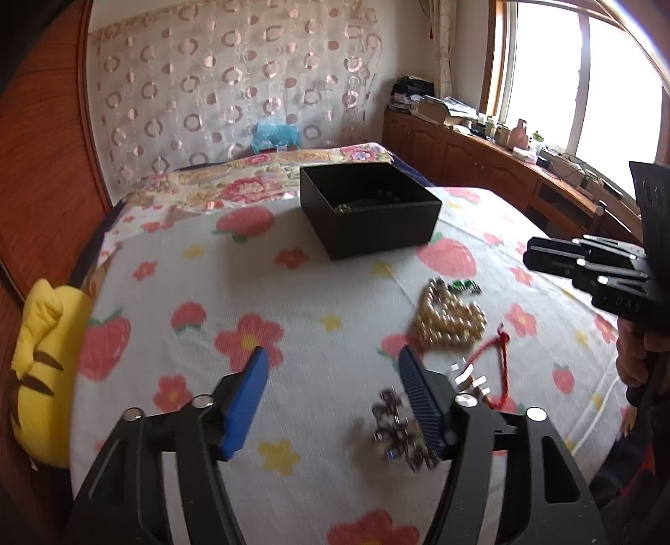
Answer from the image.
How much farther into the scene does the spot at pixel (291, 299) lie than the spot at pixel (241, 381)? about 14 cm
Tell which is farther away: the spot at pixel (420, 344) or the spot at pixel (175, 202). the spot at pixel (175, 202)
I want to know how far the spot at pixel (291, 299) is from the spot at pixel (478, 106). about 219 cm
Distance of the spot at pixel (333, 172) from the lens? about 32 cm
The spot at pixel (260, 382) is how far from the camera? about 10 cm
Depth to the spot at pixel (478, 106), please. about 143 cm
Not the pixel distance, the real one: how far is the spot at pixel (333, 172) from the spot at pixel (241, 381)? about 30 cm
